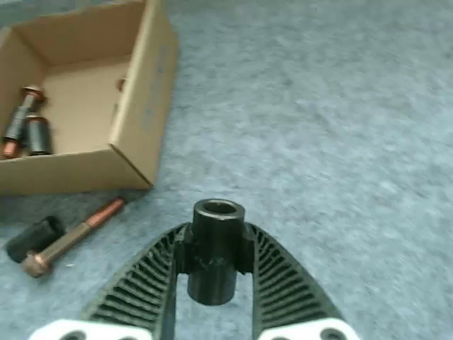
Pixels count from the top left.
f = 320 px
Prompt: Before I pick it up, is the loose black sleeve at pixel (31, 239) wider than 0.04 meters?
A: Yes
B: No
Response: B

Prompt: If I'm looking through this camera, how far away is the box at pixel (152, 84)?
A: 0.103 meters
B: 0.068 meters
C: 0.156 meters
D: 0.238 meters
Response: D

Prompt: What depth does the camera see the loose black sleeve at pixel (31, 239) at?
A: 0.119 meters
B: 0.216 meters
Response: B

